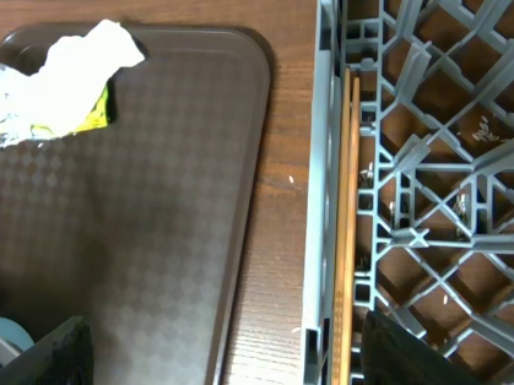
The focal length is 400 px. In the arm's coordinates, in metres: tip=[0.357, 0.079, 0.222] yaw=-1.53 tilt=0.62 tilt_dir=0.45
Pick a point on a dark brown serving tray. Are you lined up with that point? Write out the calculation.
Dark brown serving tray: at (124, 198)
Going straight down, the gripper lands at: (309, 283)
Gap right in the picture ~ -0.166 m
Gap up in the picture ~ 0.074 m
Picture right, in the arm's axes = (cos(yaw), sin(yaw)) = (cos(-1.53), sin(-1.53)) = (0.041, -0.999)
Picture up, in the arm's axes = (-sin(yaw), cos(yaw)) = (0.999, 0.041)
Move = gap right * picture right + gap up * picture up = -0.166 * (0.041, -0.999) + 0.074 * (0.999, 0.041) = (0.067, 0.169) m
Goal = tip + move = (0.357, 0.079) + (0.067, 0.169) = (0.424, 0.248) m
Distance to move = sqrt(0.067**2 + 0.169**2) = 0.182 m
Lined up (within 0.02 m)? 0.182 >= 0.02, so no
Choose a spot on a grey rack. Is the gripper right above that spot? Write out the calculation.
Grey rack: at (486, 236)
Going straight down, the gripper lands at: (309, 283)
Gap right in the picture ~ 0.120 m
Gap up in the picture ~ 0.035 m
Picture right, in the arm's axes = (cos(yaw), sin(yaw)) = (cos(-1.53), sin(-1.53)) = (0.041, -0.999)
Picture up, in the arm's axes = (-sin(yaw), cos(yaw)) = (0.999, 0.041)
Move = gap right * picture right + gap up * picture up = 0.120 * (0.041, -0.999) + 0.035 * (0.999, 0.041) = (0.040, -0.118) m
Goal = tip + move = (0.357, 0.079) + (0.040, -0.118) = (0.397, -0.039) m
Distance to move = sqrt(0.040**2 + (-0.118)**2) = 0.125 m
Lined up (within 0.02 m)? 0.125 >= 0.02, so no
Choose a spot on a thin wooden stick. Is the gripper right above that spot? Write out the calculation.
Thin wooden stick: at (347, 87)
Going straight down, the gripper lands at: (309, 283)
Gap right in the picture ~ 0.034 m
Gap up in the picture ~ 0.149 m
Picture right, in the arm's axes = (cos(yaw), sin(yaw)) = (cos(-1.53), sin(-1.53)) = (0.041, -0.999)
Picture up, in the arm's axes = (-sin(yaw), cos(yaw)) = (0.999, 0.041)
Move = gap right * picture right + gap up * picture up = 0.034 * (0.041, -0.999) + 0.149 * (0.999, 0.041) = (0.150, -0.028) m
Goal = tip + move = (0.357, 0.079) + (0.150, -0.028) = (0.507, 0.051) m
Distance to move = sqrt(0.150**2 + (-0.028)**2) = 0.153 m
Lined up (within 0.02 m)? 0.153 >= 0.02, so no
